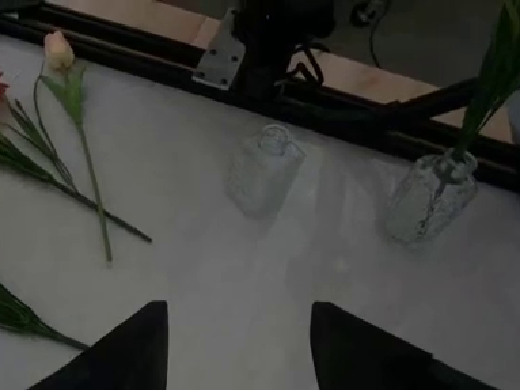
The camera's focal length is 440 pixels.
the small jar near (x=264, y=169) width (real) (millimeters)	65
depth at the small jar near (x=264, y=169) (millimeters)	430
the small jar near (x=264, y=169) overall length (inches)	4
